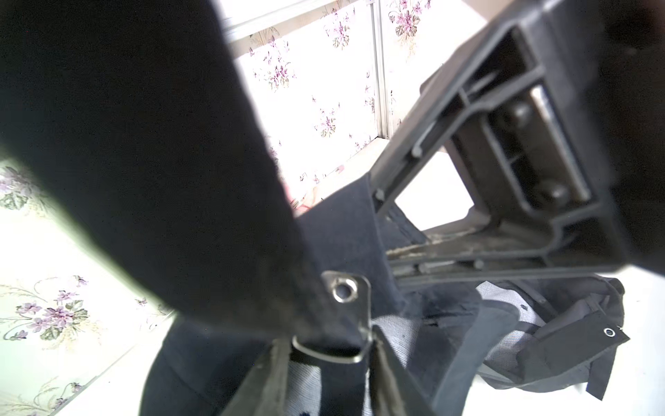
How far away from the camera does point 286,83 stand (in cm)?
55.2

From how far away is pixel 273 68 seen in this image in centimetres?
52.0

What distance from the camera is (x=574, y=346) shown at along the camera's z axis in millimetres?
260

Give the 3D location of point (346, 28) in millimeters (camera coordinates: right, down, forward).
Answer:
(46, -430, 607)

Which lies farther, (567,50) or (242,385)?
(242,385)

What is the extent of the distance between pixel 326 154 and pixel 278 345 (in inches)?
26.03

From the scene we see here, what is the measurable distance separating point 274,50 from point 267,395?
1.919ft

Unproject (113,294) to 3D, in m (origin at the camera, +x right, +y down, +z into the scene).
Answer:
(-0.402, 0.156, 0.436)

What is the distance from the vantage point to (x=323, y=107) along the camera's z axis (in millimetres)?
652

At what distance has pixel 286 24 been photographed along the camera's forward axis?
505 millimetres

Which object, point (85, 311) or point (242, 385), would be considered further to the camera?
point (85, 311)

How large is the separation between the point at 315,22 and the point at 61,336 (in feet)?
2.505

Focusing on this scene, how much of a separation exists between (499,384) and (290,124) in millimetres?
591

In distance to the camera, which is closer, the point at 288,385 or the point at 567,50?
the point at 567,50

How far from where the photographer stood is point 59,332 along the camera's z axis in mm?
397

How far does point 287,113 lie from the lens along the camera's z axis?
582 millimetres

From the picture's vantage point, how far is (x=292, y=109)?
58.9 cm
